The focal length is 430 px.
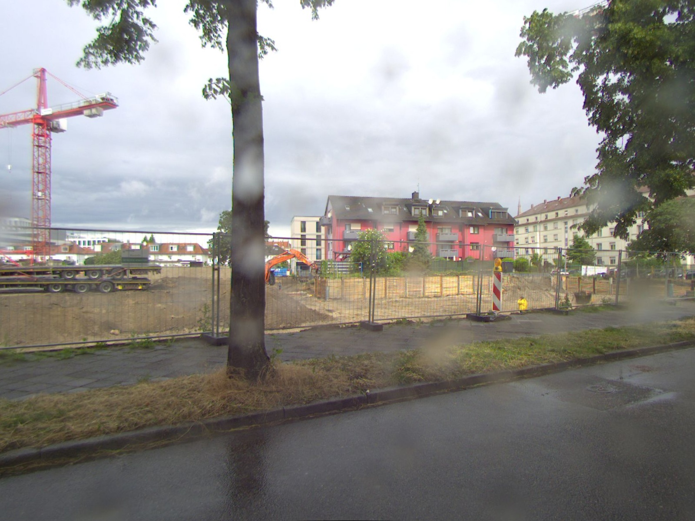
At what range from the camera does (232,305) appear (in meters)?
4.85

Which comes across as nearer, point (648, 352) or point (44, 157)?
point (648, 352)

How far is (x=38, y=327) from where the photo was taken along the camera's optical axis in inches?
978

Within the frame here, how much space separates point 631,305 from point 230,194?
1480 cm

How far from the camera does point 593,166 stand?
14341 mm

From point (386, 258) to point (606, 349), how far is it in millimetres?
46827

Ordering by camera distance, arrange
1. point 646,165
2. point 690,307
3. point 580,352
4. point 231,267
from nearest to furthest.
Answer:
point 231,267
point 580,352
point 646,165
point 690,307

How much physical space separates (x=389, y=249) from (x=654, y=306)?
46.6 metres

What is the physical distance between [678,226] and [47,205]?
324ft

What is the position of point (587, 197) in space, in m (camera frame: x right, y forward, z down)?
(6.80, 12.06, -1.72)

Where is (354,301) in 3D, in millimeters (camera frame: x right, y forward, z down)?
(670, 41343, 3877)

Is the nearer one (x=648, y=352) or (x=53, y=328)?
(x=648, y=352)

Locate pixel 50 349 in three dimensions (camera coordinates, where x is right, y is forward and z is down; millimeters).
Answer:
(-14683, 21193, 4224)

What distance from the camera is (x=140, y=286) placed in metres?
31.5

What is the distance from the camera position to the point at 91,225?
6961 mm

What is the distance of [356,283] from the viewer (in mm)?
50141

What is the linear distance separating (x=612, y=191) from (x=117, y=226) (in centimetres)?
1238

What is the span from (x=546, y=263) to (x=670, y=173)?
3.77 metres

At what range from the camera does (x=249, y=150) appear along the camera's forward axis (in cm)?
486

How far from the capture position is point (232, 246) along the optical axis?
15.9ft

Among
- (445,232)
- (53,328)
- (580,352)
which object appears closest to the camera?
(580,352)

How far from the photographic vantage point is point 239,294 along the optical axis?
4.80 metres

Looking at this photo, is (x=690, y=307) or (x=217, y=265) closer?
(x=217, y=265)
